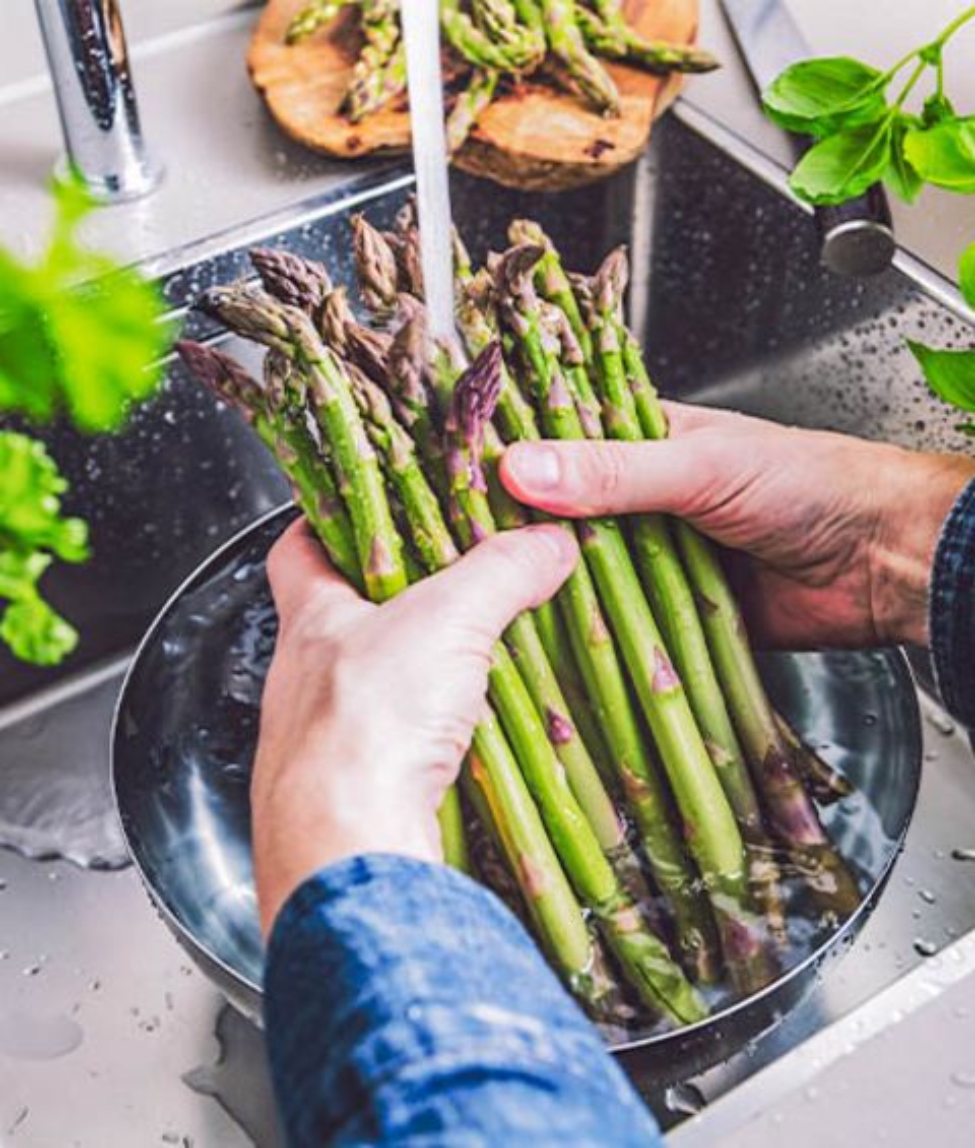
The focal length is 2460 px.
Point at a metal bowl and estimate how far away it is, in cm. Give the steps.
Location: (222, 728)
Edges: (112, 752), (904, 825)
Size in pixels = sqrt((904 - 112)**2 + (825 - 752)**2) = 795 px
Actual size ~ 22.9 cm
Depth = focal length * actual size / size in pixels = 2460 * 22.9 / 795 = 70.9 cm
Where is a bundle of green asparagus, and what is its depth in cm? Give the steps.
Location: (581, 671)
Edges: (356, 220), (752, 988)
Size in pixels = sqrt((752 - 356)**2 + (988 - 220)**2) = 864 px
Actual size ~ 23.7 cm
Depth = focal length * actual size / size in pixels = 2460 * 23.7 / 864 = 67.5 cm
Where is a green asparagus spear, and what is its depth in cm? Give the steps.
Location: (640, 645)
Edges: (506, 254), (756, 974)
Size in pixels = sqrt((756 - 506)**2 + (974 - 254)**2) = 762 px
Actual size ~ 20.9 cm
Depth = focal length * actual size / size in pixels = 2460 * 20.9 / 762 = 67.5 cm
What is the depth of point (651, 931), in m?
0.663
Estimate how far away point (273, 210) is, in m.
0.805
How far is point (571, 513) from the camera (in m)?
0.667
